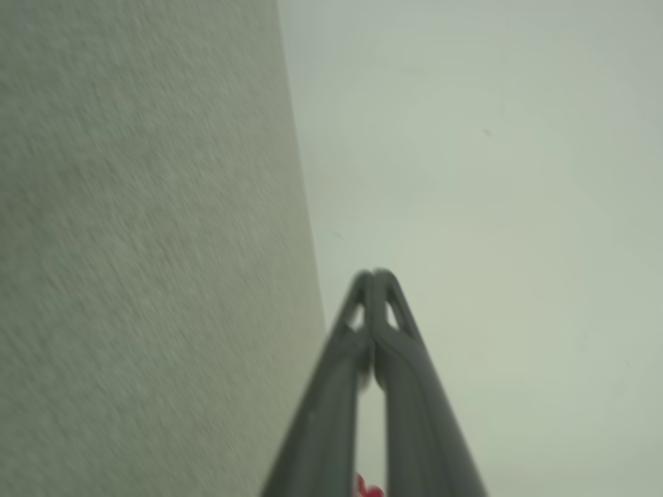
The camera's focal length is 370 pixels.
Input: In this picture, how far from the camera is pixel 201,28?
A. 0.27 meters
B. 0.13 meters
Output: A.
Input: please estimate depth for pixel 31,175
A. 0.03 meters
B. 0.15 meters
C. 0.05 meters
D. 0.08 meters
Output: B.
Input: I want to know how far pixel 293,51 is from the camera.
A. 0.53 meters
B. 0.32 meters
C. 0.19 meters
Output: A.
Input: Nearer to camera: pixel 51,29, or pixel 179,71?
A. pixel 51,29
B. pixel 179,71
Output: A.
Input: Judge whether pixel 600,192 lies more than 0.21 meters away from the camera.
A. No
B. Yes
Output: B.
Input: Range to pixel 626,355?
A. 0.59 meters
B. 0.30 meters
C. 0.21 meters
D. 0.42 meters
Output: A.
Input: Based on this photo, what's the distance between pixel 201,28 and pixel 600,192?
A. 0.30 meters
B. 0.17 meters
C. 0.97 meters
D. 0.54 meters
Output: D.
